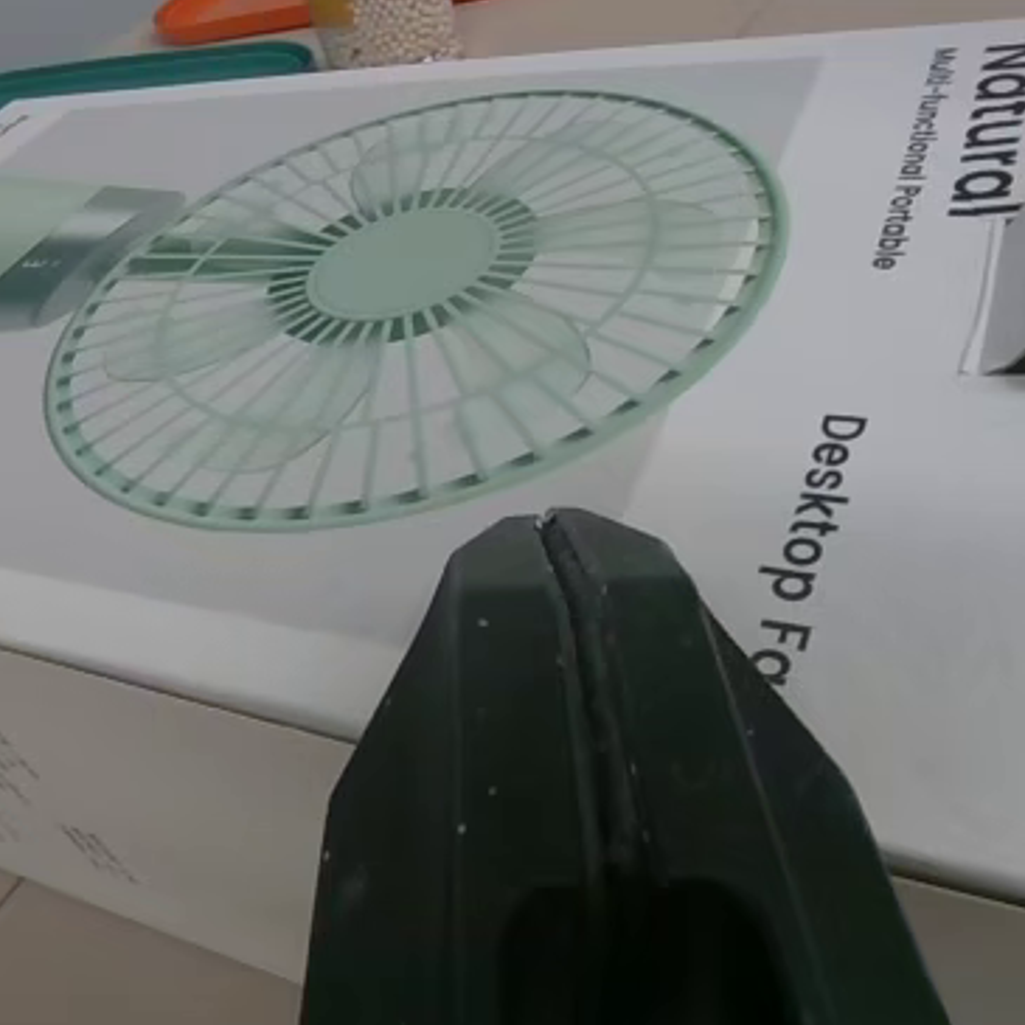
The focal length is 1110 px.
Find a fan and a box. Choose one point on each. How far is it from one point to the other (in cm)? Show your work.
Fan: at (453, 293), depth ≈ 16.0 cm
Box: at (748, 301), depth ≈ 14.1 cm
Gap in the image plane ≈ 3.8 cm
Depth gap = 16.0 - 14.1 = 1.9 cm
Total distance = √(gap in the image plane² + depth gap²) = √(3.8² + 1.9²) = 4.2 cm
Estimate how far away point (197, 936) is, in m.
0.174
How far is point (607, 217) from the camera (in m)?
0.165
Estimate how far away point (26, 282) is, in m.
0.196
